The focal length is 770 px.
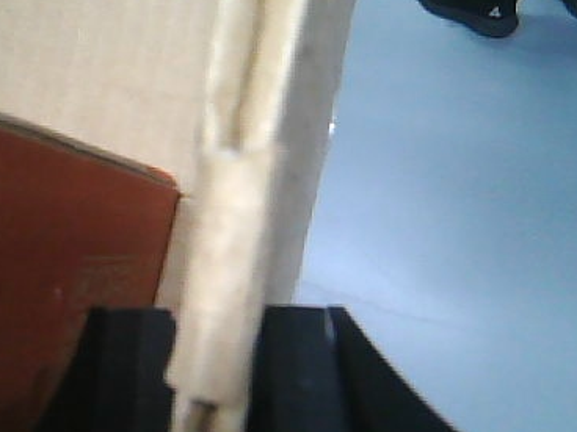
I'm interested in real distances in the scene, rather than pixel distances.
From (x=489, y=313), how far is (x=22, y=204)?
3.650 ft

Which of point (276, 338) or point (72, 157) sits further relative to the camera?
point (72, 157)

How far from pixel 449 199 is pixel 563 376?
0.29 m

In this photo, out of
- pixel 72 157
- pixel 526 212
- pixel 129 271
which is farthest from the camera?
pixel 526 212

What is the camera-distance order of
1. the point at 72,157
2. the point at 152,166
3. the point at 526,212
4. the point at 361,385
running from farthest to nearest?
1. the point at 526,212
2. the point at 152,166
3. the point at 72,157
4. the point at 361,385

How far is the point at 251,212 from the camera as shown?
0.10m

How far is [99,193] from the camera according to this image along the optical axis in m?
0.18

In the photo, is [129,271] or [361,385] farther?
[129,271]

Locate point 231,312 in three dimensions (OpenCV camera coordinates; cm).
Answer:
(-0.7, 1.2, 9.6)

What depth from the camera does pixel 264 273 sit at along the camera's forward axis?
0.10 meters

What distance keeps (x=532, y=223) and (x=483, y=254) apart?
85mm

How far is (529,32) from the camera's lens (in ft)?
4.28

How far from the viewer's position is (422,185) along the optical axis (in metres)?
1.22

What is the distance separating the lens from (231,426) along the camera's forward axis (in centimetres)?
9.4

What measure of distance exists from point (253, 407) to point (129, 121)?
0.600ft

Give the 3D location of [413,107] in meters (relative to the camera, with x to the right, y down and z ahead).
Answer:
(0.197, -0.174, 1.251)

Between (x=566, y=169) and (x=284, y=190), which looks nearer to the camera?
(x=284, y=190)

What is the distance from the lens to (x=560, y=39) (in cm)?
129.9

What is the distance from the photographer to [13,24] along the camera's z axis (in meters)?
0.27

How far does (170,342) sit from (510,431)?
1.13 metres

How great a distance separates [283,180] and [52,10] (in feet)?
0.64

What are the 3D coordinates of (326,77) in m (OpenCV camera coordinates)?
(0.008, -0.028, 0.159)

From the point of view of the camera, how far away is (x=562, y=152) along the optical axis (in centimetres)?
122.9
